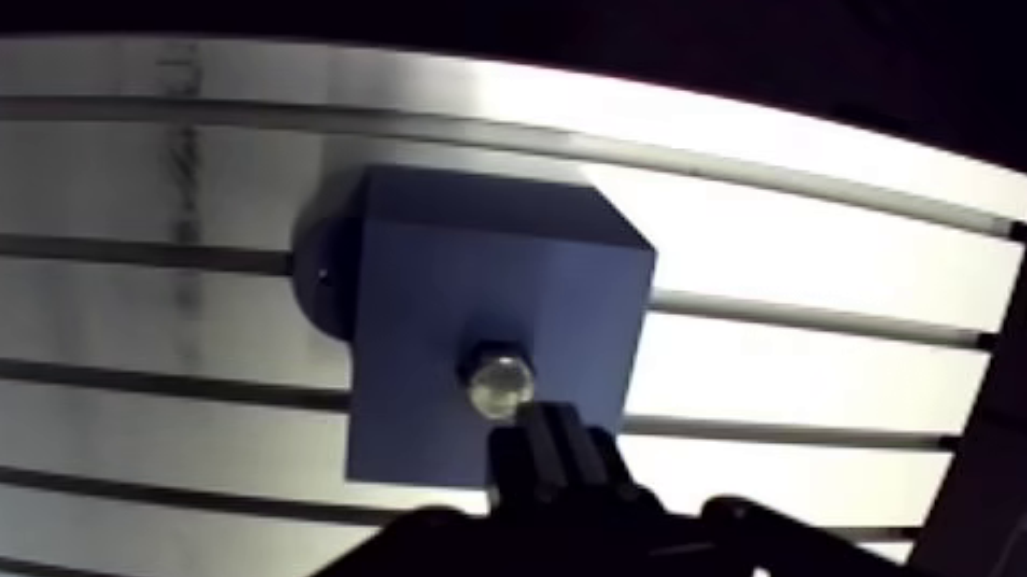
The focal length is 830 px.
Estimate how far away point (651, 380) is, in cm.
29.4
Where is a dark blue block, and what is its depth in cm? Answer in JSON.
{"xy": [509, 261], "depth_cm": 20.3}
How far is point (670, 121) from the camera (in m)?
0.255
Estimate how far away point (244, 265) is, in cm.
28.0
